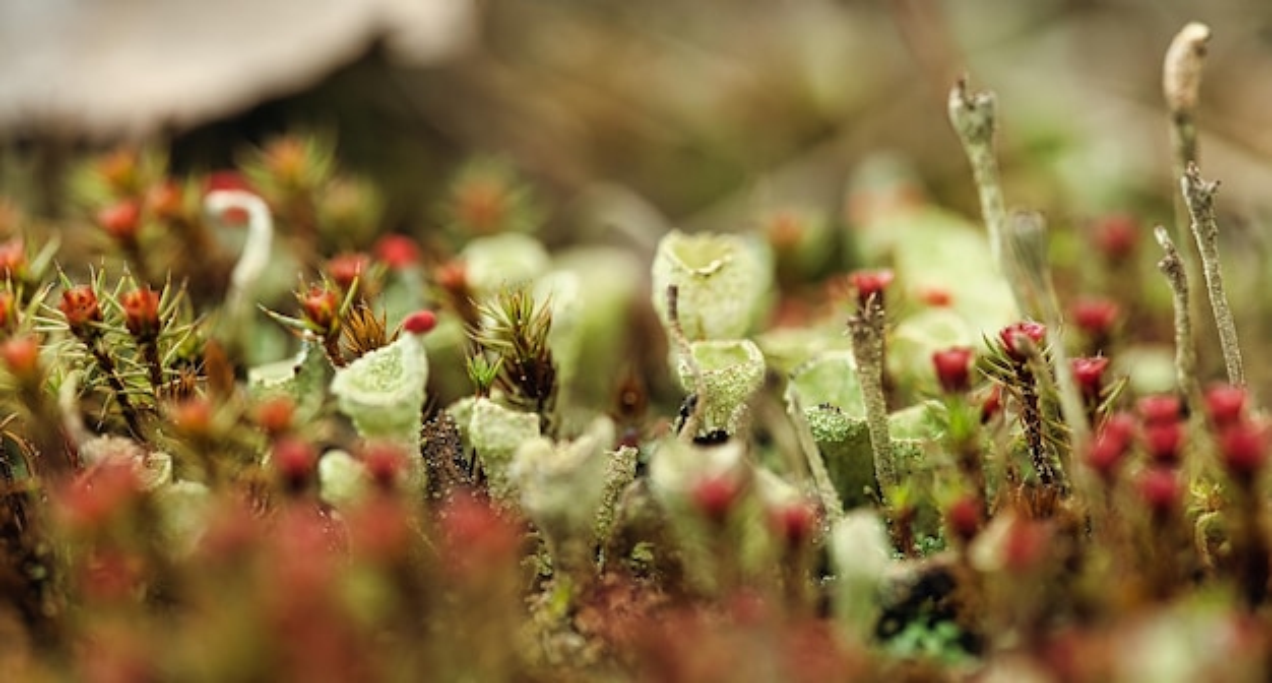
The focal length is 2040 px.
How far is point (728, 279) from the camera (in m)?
0.113
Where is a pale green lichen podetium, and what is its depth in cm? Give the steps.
Position in the image: (1183, 102)
Edges: (1185, 263), (1189, 23)
Size in pixels = √((1189 - 1185)² + (263 - 23)²) = 240 px
True size ≈ 1.3 cm
Distance = focal length × true size / size in pixels = 2040 × 1.3 / 240 = 11.1 cm
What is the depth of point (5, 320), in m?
0.105
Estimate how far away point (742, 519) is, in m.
0.092
